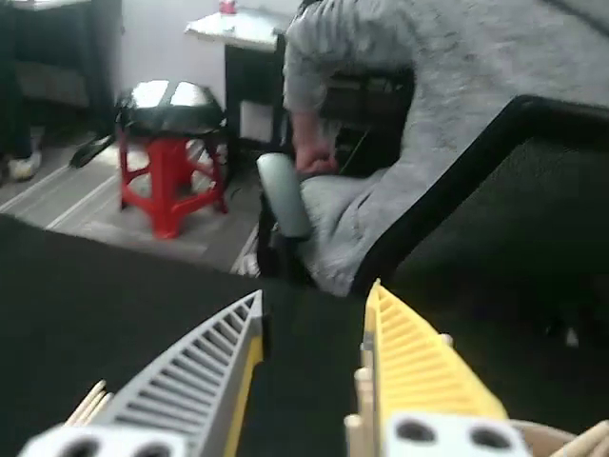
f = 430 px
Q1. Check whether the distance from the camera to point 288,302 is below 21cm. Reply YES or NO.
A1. NO

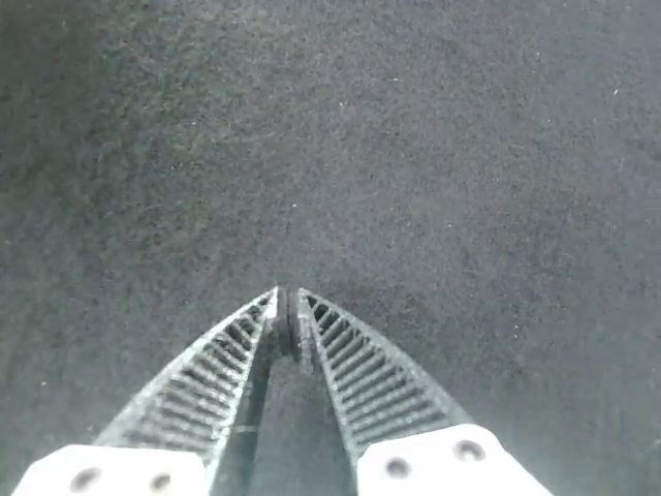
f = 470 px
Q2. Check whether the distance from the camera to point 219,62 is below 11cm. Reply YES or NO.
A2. NO

